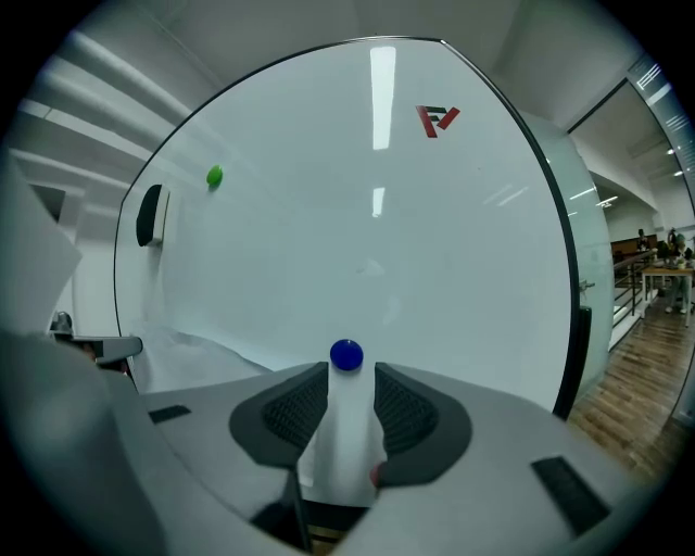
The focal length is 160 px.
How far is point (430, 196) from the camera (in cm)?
13.1
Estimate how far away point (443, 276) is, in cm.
13.0
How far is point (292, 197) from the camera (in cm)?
15.1
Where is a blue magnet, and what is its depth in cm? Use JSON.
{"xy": [345, 355], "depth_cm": 13.6}
